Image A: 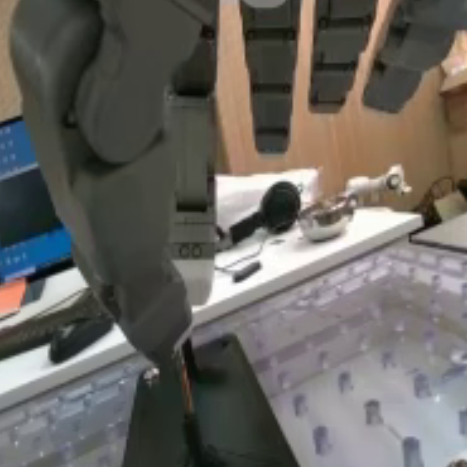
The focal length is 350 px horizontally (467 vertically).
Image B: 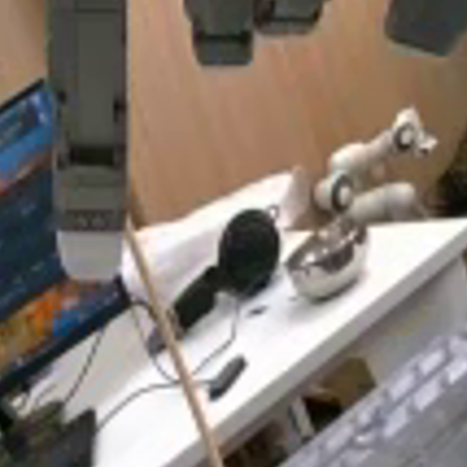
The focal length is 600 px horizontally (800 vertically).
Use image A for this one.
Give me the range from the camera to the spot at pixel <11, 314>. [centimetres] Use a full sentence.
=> Looking through the camera, the spot at pixel <11, 314> is about 112.9 cm away.
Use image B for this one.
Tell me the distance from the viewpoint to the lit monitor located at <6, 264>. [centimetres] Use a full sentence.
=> The lit monitor located at <6, 264> sits 93.2 cm from the camera.
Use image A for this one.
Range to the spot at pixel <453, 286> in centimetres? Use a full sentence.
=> The spot at pixel <453, 286> has a depth from the camera of 21.3 cm.
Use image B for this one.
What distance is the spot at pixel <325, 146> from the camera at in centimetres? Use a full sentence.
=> The camera sees the spot at pixel <325, 146> at a depth of 285.7 cm.
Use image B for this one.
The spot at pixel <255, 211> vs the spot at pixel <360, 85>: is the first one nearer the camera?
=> Yep.
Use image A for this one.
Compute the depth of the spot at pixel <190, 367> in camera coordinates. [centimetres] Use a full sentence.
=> From the lens, the spot at pixel <190, 367> is about 20.4 cm away.
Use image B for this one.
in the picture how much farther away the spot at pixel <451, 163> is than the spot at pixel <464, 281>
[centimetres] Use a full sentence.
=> The range offset of the spot at pixel <451, 163> beyond the spot at pixel <464, 281> is 233.0 cm.
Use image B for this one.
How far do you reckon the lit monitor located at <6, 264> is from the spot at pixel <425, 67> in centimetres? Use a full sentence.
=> Measured in 3D, the distance from the lit monitor located at <6, 264> to the spot at pixel <425, 67> is 260.6 cm.
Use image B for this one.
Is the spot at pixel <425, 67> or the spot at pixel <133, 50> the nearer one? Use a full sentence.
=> Looking at the spot at pixel <425, 67> and the spot at pixel <133, 50>, the camera sits closer to the spot at pixel <133, 50>.
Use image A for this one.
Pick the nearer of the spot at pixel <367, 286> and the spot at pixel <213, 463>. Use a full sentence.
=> Of the spot at pixel <367, 286> and the spot at pixel <213, 463>, the one in front from the camera's view is the spot at pixel <213, 463>.
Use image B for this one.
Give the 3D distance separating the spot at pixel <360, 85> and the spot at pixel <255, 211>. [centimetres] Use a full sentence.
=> In the real scene, the spot at pixel <360, 85> and the spot at pixel <255, 211> are separated by 206.0 cm, point to point.
